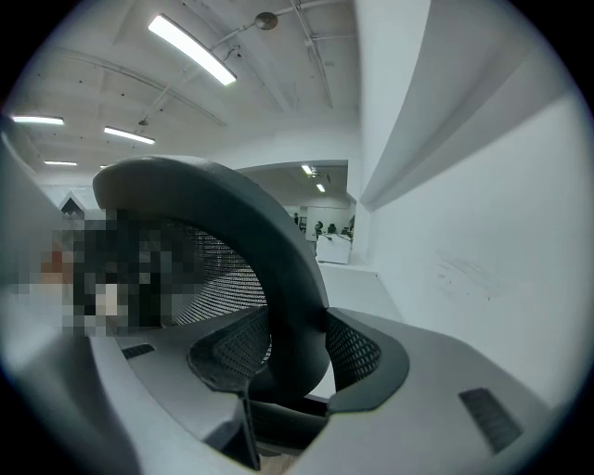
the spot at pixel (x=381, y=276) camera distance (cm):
94.5
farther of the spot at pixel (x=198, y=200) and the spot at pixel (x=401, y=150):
spot at pixel (x=401, y=150)
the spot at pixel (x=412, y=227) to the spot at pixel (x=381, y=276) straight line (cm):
52.2
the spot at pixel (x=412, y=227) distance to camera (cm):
55.5
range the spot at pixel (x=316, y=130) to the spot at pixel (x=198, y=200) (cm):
263.9
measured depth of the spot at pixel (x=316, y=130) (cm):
198.8
